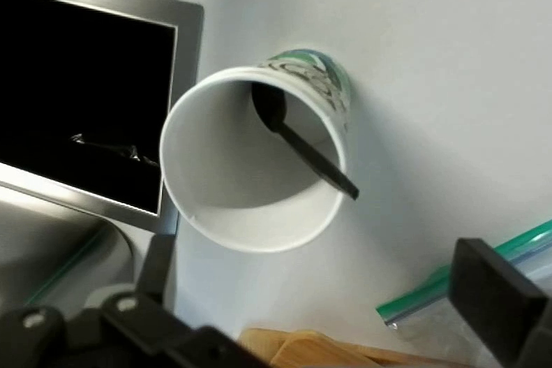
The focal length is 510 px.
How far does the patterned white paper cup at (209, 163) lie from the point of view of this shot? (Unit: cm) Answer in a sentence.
The distance from the camera to the patterned white paper cup at (209, 163) is 27.7 cm.
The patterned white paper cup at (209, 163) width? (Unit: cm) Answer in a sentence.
The patterned white paper cup at (209, 163) is approximately 8.8 cm in width.
